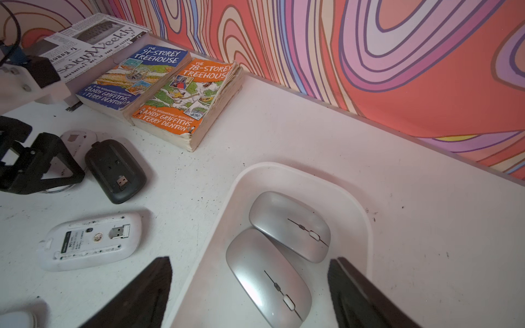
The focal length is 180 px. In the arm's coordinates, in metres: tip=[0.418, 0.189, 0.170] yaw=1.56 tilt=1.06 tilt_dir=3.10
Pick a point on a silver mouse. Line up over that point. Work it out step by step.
Silver mouse: pixel (277, 290)
Going straight down, the gripper lands at: (246, 284)
Gap right in the image ≈ 0.033 m
Gap up in the image ≈ -0.006 m
Image right, in the arm's axes = (cos(yaw), sin(yaw)) = (cos(1.56), sin(1.56)) = (0.011, 1.000)
Image up, in the arm's axes = (-sin(yaw), cos(yaw)) = (-1.000, 0.011)
Move = gap right * image right + gap up * image up = 0.033 * (0.011, 1.000) + (-0.006) * (-1.000, 0.011) = (0.006, 0.033) m
Target = tip + move = (0.418, 0.189) + (0.006, 0.033) = (0.424, 0.222) m
Distance to move = sqrt(0.006^2 + 0.033^2) = 0.034 m
Lined up before moving (within 0.02 m)? 0.034 >= 0.02, so no
